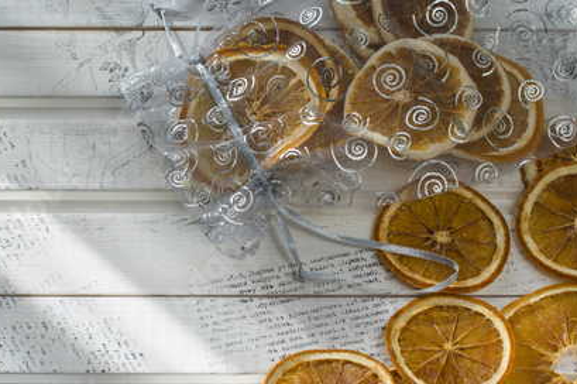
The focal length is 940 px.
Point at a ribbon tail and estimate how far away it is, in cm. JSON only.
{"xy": [363, 244], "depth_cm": 39.6}
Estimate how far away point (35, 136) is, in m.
0.41
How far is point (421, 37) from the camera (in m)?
0.37
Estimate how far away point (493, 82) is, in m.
0.37
